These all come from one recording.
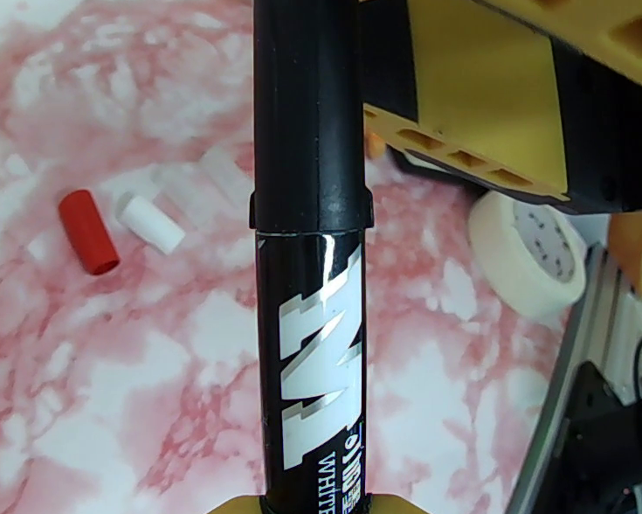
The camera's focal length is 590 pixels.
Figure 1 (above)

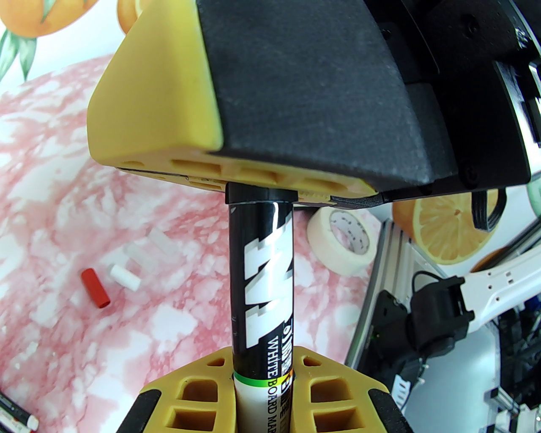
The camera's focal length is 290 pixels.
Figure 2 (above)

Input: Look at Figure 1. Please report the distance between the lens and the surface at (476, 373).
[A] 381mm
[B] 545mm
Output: A
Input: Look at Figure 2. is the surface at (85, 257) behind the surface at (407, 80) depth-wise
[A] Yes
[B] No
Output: A
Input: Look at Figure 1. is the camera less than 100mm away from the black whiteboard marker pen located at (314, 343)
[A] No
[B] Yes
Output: B
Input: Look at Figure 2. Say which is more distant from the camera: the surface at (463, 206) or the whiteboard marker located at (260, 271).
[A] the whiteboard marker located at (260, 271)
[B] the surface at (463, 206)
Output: B
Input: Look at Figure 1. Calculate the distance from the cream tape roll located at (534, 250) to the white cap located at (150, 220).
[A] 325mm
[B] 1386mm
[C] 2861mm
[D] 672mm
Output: A
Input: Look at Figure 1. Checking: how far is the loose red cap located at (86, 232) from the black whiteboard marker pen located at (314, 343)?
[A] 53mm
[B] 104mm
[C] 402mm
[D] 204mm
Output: D
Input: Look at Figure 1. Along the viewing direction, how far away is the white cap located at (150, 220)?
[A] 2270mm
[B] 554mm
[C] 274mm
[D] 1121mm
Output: C
